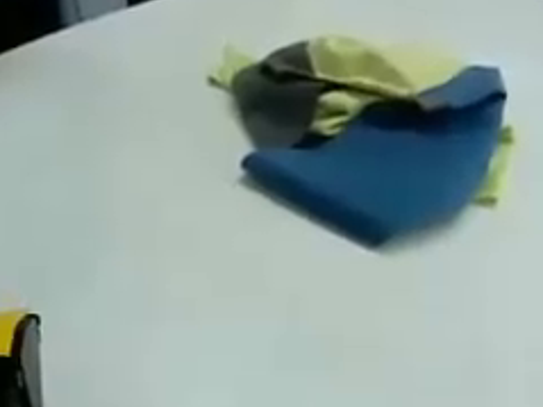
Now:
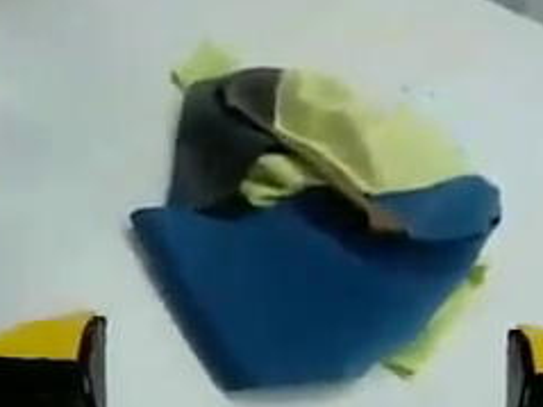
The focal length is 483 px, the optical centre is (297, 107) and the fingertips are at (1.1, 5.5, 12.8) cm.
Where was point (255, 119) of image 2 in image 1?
[304, 73]
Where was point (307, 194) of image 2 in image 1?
[366, 110]
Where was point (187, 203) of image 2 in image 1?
[281, 145]
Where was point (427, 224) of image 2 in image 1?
[462, 96]
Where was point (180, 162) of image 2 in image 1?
[254, 127]
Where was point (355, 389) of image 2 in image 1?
[460, 222]
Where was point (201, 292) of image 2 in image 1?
[326, 188]
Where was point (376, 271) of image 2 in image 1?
[438, 142]
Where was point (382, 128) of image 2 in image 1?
[398, 53]
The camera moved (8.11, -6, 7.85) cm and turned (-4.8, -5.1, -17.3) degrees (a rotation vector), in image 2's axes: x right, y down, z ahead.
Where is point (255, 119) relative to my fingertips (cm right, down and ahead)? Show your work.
Same point in image 1: (304, 73)
Lens distortion: small
Without the rotation = (304, 73) rotated by (4.8, 5.1, 17.3) degrees = (363, 42)
Disparity in x = 363 − 255 = 108 px
Pixels from centre = 363 − 297 = 66 px
Depth = (focal length × move right − pixels from centre × move ahead) / disparity = (483 × 8.11 − 66 × 7.85) / 108 = (3917.13 − 518.1) / 108 = 3399.03 / 108 = 31.5 cm
Right of the camera = (x − centre x) × depth / focal length = (255 − 297) × 31.5 / 483 = -2.7 cm
Down from the camera = (y − centre y) × depth / focal length = (119 − 107) × 31.5 / 483 = 0.8 cm
Offset = (right, down, depth) − fingertips = (-2.7, 0.8, 31.5) − (1.1, 5.5, 12.8) = (-3.8, -4.7, 18.7) cm
Is that point where the fingertips would close? no
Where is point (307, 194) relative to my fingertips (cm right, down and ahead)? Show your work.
Same point in image 1: (366, 110)
Lens distortion: small
Without the rotation = (366, 110) rotated by (4.8, 5.1, 17.3) degrees = (412, 97)
Disparity in x = 412 − 307 = 105 px
Pixels from centre = 412 − 297 = 115 px
Depth = (focal length × move right − pixels from centre × move ahead) / disparity = (483 × 8.11 − 115 × 7.85) / 105 = (3917.13 − 902.75) / 105 = 3014.38 / 105 = 28.7 cm
Right of the camera = (x − centre x) × depth / focal length = (307 − 297) × 28.7 / 483 = 0.6 cm
Down from the camera = (y − centre y) × depth / focal length = (194 − 107) × 28.7 / 483 = 5.2 cm
Offset = (right, down, depth) − fingertips = (0.6, 5.2, 28.7) − (1.1, 5.5, 12.8) = (-0.5, -0.3, 15.9) cm
Is that point where the fingertips would close? no
